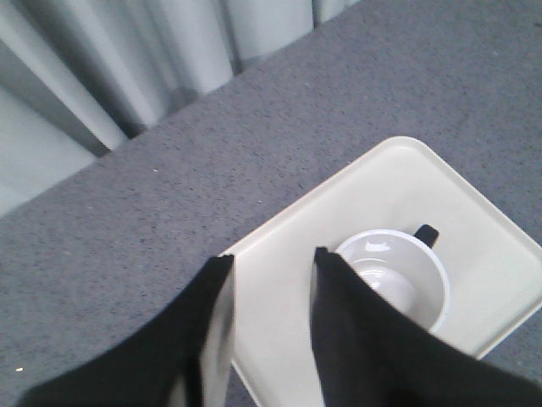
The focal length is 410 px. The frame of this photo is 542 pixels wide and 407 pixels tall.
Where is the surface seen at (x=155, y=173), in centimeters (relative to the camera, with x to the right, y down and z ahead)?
(-14.3, -1.4, 51.1)

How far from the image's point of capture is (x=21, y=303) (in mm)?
453

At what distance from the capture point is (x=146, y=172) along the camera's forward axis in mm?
513

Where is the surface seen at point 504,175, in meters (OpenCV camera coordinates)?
(0.251, -0.010, 0.452)

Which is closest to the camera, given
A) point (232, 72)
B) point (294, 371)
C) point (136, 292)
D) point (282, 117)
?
point (294, 371)

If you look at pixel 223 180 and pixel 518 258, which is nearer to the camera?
pixel 518 258

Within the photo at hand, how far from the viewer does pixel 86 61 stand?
1.522 feet

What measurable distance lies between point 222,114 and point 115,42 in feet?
0.504

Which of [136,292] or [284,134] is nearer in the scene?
[136,292]

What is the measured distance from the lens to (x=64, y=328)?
1.425 ft

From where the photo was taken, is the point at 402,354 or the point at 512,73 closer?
the point at 402,354

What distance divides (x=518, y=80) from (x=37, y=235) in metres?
0.602

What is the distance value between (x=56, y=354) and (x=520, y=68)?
618 mm

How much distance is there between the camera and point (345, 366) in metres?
0.088

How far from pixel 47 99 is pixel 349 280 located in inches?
18.05

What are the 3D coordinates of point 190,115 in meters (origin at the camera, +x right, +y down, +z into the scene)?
(-0.106, -0.091, 0.547)

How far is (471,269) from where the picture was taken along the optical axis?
16.00 inches

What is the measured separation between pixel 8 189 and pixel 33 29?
198mm

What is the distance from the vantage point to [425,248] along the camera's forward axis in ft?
1.124

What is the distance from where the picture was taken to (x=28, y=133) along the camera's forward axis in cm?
45.1

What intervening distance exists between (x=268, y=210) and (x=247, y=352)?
0.489 ft

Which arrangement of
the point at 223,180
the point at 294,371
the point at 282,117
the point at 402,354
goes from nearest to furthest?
the point at 402,354 < the point at 294,371 < the point at 223,180 < the point at 282,117

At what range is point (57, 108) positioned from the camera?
0.469 meters
